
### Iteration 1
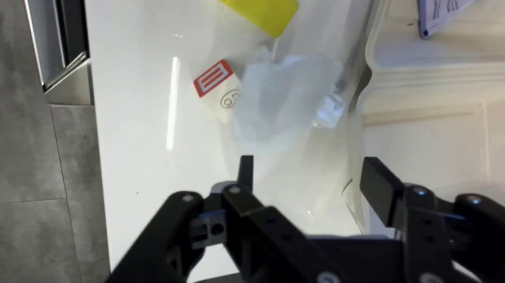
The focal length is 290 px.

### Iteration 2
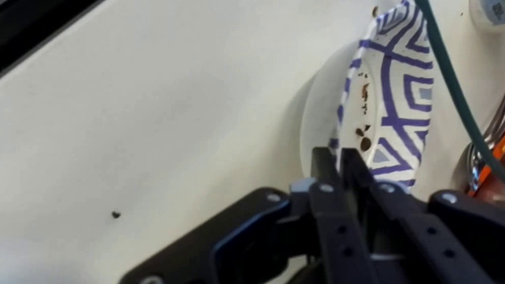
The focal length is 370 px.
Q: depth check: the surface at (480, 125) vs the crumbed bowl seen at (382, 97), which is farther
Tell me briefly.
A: The surface at (480, 125), I'd say.
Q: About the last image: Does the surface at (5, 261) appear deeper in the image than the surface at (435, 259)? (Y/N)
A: Y
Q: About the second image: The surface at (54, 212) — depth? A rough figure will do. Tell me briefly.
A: About 17cm.
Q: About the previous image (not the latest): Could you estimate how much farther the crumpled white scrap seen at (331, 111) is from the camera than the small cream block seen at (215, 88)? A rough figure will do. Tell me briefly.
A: Looks like 6cm.
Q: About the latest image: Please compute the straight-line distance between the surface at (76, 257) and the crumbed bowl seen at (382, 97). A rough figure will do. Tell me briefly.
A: roughly 20cm
